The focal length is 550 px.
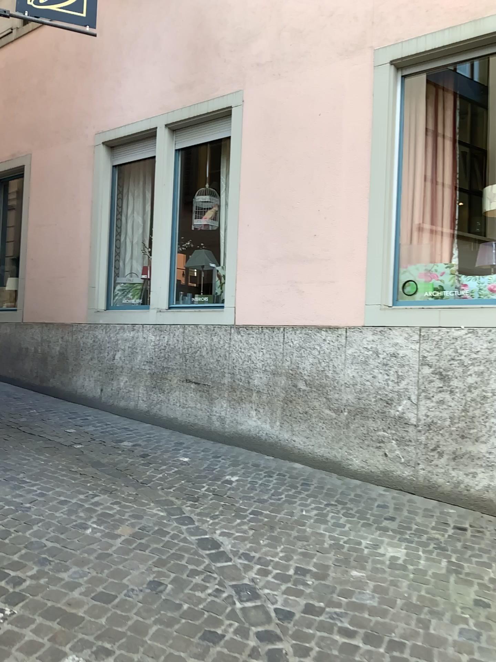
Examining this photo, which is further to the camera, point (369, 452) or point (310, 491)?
point (369, 452)

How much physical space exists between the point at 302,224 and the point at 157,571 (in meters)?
3.25

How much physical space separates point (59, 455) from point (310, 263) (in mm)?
2649

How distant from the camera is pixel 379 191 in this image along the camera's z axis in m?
4.53

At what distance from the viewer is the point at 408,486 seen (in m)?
4.22

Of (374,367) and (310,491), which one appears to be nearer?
(310,491)

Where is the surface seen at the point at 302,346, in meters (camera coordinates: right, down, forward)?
(0.47, 0.15, 4.85)

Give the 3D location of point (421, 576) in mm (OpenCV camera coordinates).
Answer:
(881, 1266, 2816)

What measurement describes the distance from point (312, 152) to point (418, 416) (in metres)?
2.45

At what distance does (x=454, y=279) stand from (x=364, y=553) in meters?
2.39

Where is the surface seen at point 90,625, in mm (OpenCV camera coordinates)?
(-638, 1193, 2213)

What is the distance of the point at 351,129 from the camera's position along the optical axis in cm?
470

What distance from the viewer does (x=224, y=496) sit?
385 cm

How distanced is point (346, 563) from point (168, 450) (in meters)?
2.33

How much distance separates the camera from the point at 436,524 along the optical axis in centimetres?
358

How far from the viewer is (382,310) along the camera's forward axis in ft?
14.8

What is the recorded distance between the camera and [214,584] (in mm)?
2621

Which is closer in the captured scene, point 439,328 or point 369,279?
point 439,328

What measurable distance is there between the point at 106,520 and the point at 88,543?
0.33 m

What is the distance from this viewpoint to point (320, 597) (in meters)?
2.57

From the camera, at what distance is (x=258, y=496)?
12.8ft
